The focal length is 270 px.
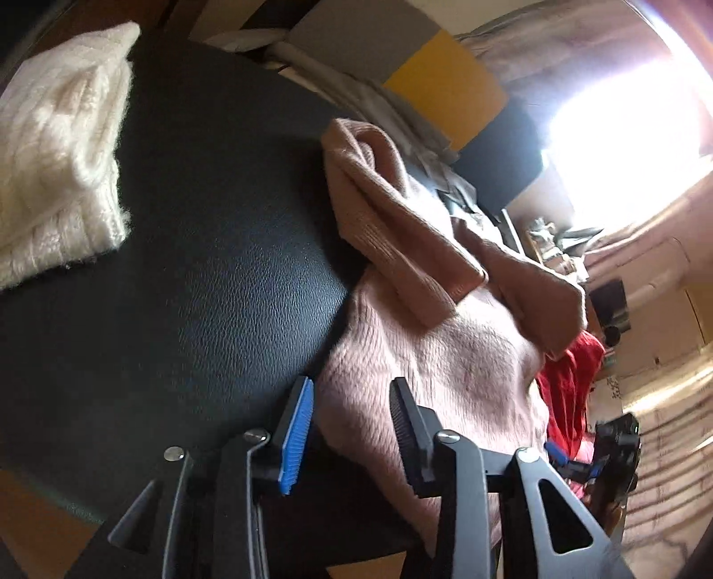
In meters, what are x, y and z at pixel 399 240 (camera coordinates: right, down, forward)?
(0.036, -0.050, 0.198)

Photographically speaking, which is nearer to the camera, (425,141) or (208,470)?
(208,470)

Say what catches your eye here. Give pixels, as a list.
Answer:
- black table (201,267)
- pink knit sweater (446,339)
- folded white knit garment (54,156)

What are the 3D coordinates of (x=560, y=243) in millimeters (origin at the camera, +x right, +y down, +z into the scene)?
(1348, -415, 1357)

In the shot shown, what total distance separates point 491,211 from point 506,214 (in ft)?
0.32

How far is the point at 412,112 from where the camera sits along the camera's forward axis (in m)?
0.67

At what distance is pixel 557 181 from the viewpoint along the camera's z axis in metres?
1.12

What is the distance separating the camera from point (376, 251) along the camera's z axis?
0.19 meters

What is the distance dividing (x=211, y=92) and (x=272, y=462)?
0.28 meters

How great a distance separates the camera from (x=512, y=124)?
0.75 m

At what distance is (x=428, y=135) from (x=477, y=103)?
0.28 metres

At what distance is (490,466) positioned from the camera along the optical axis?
0.07m

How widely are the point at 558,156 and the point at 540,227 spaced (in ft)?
1.48

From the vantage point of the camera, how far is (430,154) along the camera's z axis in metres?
0.71

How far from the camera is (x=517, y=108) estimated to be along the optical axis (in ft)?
2.30

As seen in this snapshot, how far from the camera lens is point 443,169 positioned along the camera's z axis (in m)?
0.74

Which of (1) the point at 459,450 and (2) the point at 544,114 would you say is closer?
(1) the point at 459,450

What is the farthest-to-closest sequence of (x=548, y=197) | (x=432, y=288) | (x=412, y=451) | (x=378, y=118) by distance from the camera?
(x=548, y=197), (x=378, y=118), (x=432, y=288), (x=412, y=451)
